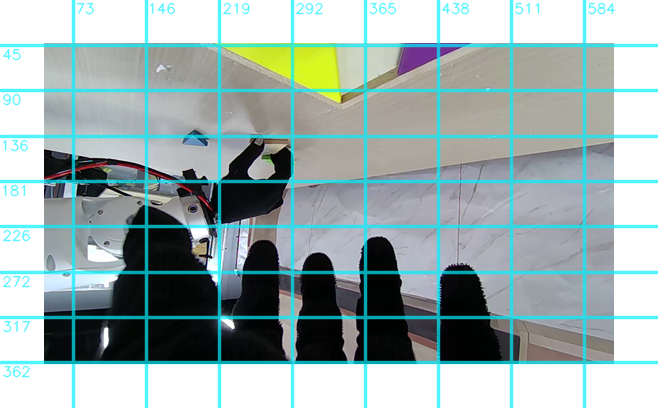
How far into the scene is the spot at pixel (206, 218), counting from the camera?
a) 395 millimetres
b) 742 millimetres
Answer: a
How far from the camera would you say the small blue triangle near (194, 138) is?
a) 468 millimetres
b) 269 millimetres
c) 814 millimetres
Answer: a
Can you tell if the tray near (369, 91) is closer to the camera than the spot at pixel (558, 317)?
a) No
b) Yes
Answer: b
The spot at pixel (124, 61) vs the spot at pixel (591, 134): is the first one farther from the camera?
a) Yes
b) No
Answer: b
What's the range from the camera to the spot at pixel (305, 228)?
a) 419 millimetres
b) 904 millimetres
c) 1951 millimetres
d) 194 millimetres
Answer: b
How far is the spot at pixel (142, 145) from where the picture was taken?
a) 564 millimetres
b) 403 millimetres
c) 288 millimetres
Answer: a
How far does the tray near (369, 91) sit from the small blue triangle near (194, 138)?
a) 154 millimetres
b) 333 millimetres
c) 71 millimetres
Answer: b
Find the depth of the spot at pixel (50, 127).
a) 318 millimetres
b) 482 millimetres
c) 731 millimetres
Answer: b
